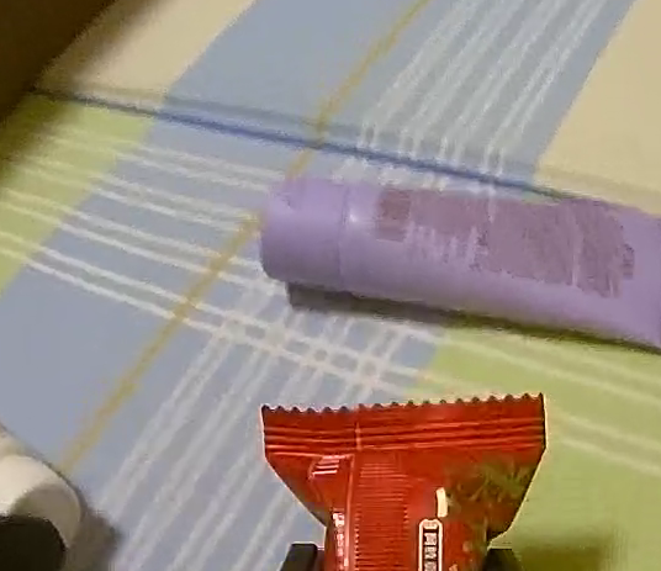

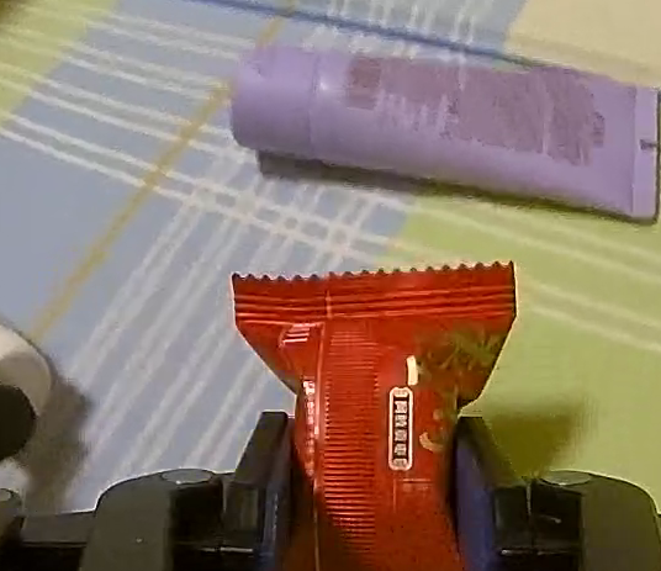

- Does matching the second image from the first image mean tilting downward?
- Yes.
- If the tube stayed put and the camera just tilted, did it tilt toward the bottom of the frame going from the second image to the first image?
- No.
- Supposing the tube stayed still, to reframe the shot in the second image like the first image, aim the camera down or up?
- Up.
